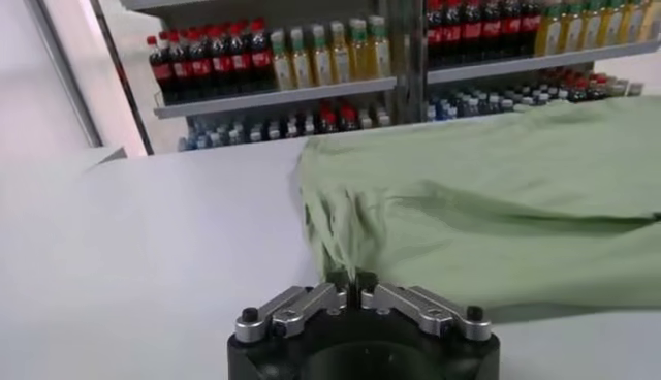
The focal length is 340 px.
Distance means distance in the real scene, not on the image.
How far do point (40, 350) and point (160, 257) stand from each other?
0.306ft

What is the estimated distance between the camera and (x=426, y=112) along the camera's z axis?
1224 mm

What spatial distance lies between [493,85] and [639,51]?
488 millimetres

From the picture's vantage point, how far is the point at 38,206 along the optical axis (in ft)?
1.296

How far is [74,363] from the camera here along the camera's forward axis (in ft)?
0.650

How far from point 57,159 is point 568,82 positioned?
1.665 m

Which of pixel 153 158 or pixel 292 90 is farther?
pixel 292 90

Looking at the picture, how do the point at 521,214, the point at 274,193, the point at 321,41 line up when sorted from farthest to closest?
the point at 321,41 → the point at 274,193 → the point at 521,214

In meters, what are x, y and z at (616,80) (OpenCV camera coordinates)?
(1.141, -0.461, 1.349)

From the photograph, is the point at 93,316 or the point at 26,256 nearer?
the point at 93,316

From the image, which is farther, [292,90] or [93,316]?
[292,90]

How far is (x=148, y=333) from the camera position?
21.3cm

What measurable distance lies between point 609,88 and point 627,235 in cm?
142.9

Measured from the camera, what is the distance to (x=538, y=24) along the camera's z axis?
47.26 inches

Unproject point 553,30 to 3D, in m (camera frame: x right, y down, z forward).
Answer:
(0.792, -0.587, 1.201)

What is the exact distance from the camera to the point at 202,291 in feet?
0.790

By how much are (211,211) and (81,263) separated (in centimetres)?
11.5

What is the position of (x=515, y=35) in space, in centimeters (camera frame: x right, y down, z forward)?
(66.7, -57.5, 121.6)

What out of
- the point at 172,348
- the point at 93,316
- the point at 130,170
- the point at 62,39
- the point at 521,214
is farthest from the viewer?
the point at 62,39

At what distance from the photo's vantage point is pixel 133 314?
229mm

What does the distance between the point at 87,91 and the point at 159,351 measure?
86.40 inches

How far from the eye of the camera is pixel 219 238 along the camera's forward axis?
0.981 feet

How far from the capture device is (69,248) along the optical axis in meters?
0.309
